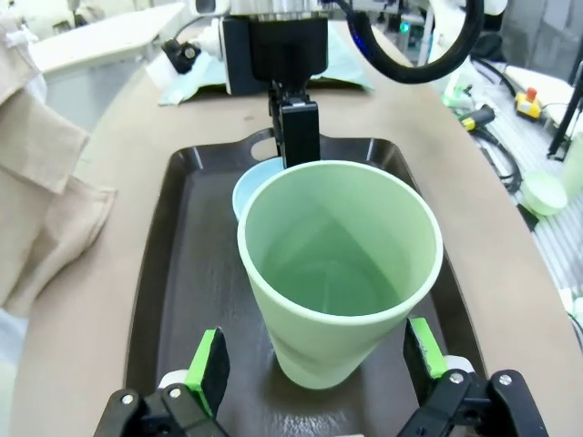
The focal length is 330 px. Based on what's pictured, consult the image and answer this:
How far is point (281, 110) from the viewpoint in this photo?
0.777ft

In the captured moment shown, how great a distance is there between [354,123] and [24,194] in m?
0.446

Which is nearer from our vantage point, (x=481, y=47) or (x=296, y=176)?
(x=296, y=176)

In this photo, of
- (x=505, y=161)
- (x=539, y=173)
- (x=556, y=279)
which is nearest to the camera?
(x=556, y=279)

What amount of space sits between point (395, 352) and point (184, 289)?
0.650ft

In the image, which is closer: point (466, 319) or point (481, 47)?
point (466, 319)

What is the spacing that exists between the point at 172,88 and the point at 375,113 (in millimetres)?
369

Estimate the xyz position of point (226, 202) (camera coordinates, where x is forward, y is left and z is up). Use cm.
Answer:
(36.9, 7.2, 2.4)

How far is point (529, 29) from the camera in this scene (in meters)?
2.526

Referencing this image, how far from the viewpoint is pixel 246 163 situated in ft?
1.354

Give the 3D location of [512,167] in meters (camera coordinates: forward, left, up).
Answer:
(0.655, -0.524, 0.134)

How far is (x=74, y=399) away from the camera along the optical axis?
218mm

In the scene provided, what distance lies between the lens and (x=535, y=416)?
0.198 ft

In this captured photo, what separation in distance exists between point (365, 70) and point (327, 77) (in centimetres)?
13.6

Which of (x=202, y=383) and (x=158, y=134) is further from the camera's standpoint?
(x=158, y=134)

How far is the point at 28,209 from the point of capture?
0.835ft

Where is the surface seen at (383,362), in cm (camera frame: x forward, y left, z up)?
(25.1, -7.6, -11.5)

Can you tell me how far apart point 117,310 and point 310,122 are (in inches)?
9.59

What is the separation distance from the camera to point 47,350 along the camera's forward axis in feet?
0.804

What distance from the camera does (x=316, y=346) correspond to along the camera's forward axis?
0.132 metres

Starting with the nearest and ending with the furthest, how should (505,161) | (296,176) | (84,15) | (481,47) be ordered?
(296,176) < (505,161) < (481,47) < (84,15)

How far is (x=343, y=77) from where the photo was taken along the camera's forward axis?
538mm

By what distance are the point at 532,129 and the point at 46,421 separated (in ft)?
3.979
